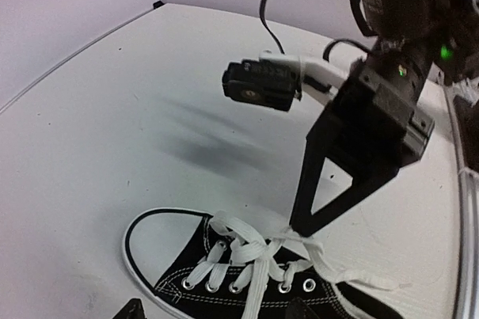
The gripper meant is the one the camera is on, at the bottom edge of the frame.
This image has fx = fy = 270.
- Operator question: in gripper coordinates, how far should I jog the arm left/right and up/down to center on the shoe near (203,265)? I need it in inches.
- 0.4 in left, then 2.0 in down
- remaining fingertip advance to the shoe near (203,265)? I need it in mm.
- ~74 mm
